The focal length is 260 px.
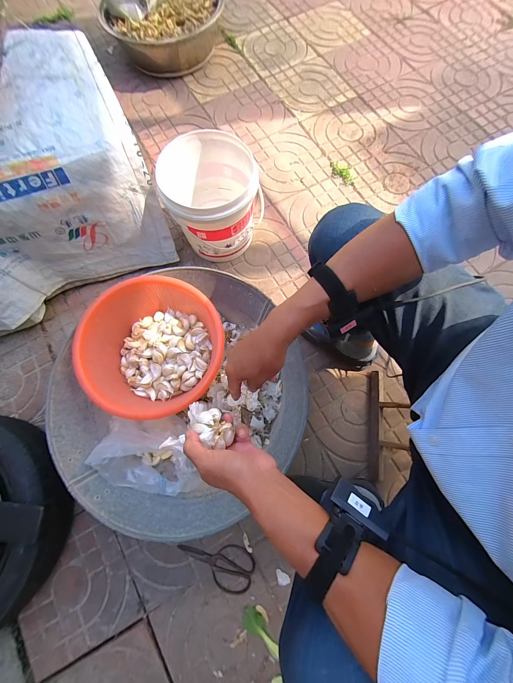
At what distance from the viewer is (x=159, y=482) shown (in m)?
0.620

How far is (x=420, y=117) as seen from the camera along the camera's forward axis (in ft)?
3.460

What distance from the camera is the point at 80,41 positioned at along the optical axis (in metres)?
0.637

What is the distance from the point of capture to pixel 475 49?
1145mm

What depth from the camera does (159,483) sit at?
2.029 ft

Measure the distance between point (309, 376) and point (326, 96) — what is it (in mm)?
1178

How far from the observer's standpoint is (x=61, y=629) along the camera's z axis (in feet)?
2.113

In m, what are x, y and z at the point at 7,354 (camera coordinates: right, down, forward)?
(-0.789, 0.041, 0.823)

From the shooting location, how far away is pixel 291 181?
0.975m

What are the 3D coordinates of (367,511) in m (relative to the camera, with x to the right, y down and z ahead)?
(0.122, 0.187, 0.285)

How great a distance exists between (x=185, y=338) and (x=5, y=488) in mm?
544

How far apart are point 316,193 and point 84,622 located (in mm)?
1447

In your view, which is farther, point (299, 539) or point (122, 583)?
point (122, 583)

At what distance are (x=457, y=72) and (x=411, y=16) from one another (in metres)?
0.382

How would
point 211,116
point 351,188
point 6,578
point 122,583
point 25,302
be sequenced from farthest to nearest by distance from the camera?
point 211,116 → point 351,188 → point 25,302 → point 122,583 → point 6,578

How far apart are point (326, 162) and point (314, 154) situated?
60 millimetres

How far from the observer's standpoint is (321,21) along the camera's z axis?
1.196 meters

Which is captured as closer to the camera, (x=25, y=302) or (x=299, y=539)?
(x=299, y=539)

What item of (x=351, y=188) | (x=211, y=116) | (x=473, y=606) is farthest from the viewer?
(x=211, y=116)

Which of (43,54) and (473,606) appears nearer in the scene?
(473,606)

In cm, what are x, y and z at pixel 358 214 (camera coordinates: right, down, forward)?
(14.1, -17.6, 36.0)

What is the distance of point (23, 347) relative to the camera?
2.721ft

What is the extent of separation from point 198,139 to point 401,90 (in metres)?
0.972
